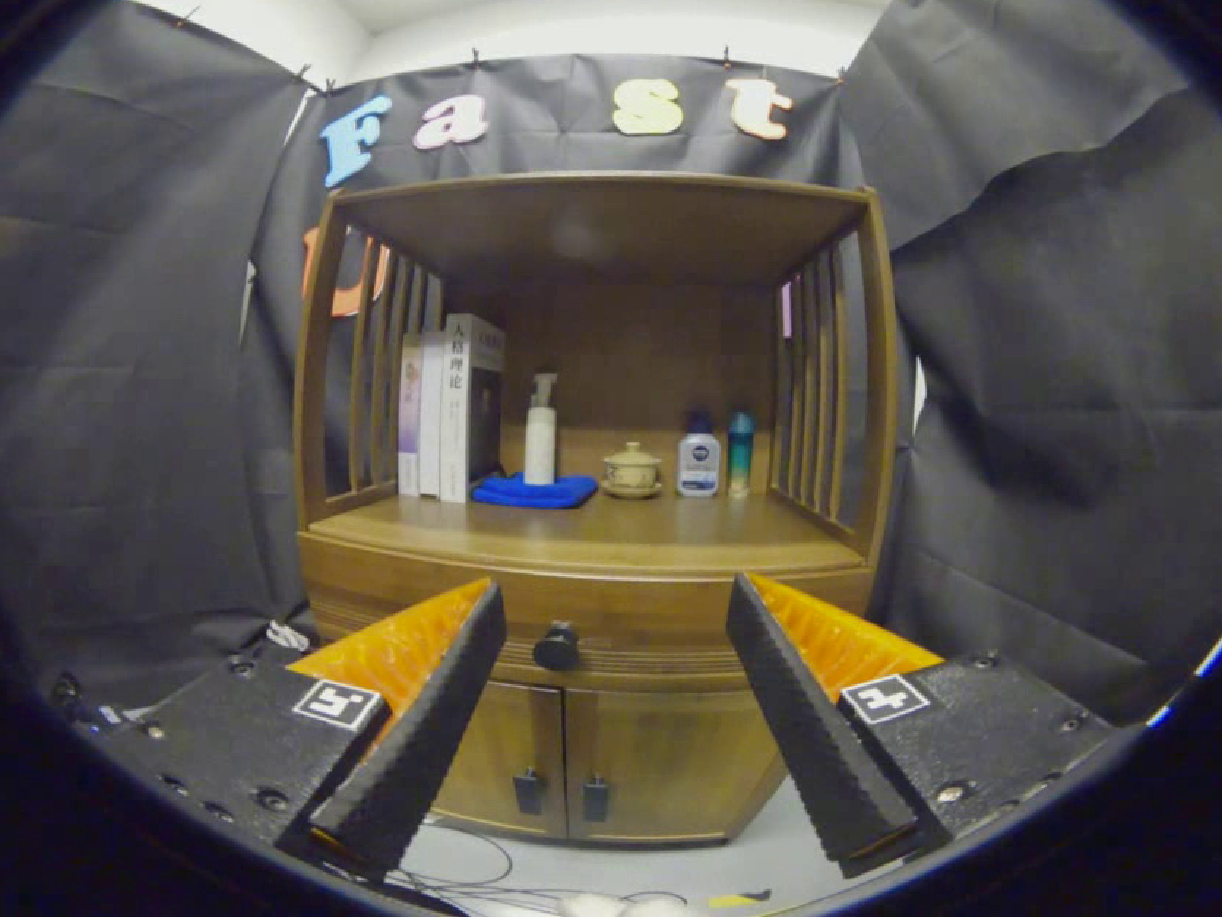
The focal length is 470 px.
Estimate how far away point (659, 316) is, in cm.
70.5
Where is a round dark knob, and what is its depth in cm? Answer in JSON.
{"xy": [554, 651], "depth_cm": 30.9}
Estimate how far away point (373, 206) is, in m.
0.398
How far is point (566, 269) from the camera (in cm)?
64.8
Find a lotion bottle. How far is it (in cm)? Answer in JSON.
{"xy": [541, 417], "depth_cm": 66.4}
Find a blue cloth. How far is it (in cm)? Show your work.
Pixel: (503, 490)
Edges: (472, 492), (594, 492)
Apparent span = 594 - 472 = 122 px
Real span: about 15.7 cm
Depth = focal length * real span / apparent span = 470 * 15.7 / 122 = 60.5 cm
